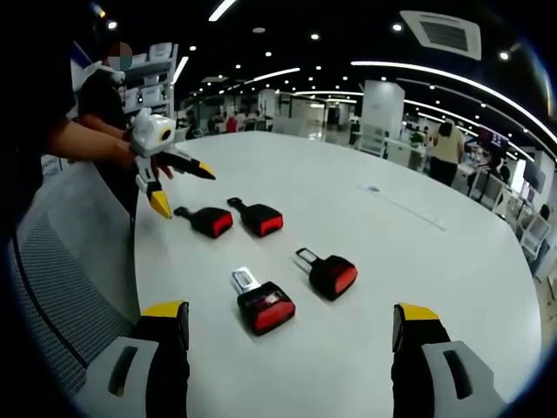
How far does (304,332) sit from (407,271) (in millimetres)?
193

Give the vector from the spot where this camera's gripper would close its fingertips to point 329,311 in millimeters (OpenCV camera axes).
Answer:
(48, 50, 65)

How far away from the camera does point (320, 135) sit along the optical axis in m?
5.467

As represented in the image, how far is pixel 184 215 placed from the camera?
0.345 m

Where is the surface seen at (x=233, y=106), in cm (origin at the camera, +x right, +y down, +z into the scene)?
(-179.3, -382.0, 551.1)

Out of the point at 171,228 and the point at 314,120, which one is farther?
the point at 314,120

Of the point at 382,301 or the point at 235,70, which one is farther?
the point at 235,70

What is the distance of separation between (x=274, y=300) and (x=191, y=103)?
22.864ft

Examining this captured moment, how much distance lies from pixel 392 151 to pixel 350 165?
2.520m

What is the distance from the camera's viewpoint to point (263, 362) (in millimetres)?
136

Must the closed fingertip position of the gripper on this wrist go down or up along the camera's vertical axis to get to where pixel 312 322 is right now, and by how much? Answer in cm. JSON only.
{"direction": "down", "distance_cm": 5.7}

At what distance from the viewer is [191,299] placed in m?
0.191

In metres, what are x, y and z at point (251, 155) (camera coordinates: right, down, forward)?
(-0.153, -0.273, 0.801)

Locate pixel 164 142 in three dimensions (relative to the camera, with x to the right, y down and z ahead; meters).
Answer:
(-0.216, -0.132, 0.263)

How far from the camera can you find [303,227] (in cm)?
33.5

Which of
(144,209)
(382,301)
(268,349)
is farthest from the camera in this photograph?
(144,209)

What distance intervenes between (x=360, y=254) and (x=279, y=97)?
259.64 inches

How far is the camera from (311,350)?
0.488 ft

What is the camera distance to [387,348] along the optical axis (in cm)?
13.9

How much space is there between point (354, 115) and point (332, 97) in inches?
41.36

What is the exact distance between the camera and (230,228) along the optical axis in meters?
0.321

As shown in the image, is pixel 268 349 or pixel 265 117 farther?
pixel 265 117

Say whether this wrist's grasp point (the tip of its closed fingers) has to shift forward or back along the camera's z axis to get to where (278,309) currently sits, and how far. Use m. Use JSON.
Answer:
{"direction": "forward", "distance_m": 0.042}

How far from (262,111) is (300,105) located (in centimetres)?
132.2

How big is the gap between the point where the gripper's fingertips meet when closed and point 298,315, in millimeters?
80

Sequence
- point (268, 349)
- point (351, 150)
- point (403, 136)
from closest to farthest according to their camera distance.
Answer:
point (268, 349)
point (351, 150)
point (403, 136)

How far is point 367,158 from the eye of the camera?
910 mm
